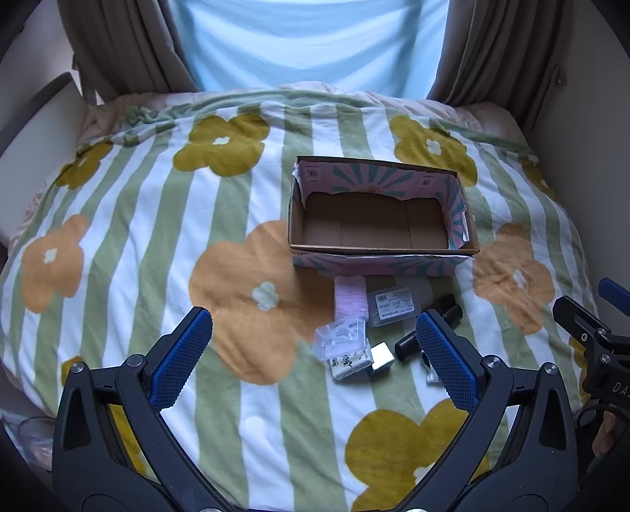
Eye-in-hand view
How far is the spot at (417, 214) to the spot at (218, 127)? Measure in cm. Return JSON.
=> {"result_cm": 57.0}
Would you say the spot at (306, 69) sits under 56 cm away from the camera? Return JSON.
=> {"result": false}
Not the pixel distance, the real one: how far is the spot at (306, 69) from the spot at (180, 400)? Measure in cm. Return JSON.
=> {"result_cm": 114.8}
Estimate the real-world distance between the spot at (424, 250) and the spot at (119, 260). Measure in cm. Return JSON.
=> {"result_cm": 57.4}
Tell me which of the spot at (156, 169) and the spot at (424, 250) sits nearer to the lens. Return JSON.
=> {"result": "spot at (424, 250)"}
Is the spot at (218, 127) nearer the camera than the spot at (119, 260), or is it the reverse? Return JSON.
=> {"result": "spot at (119, 260)"}
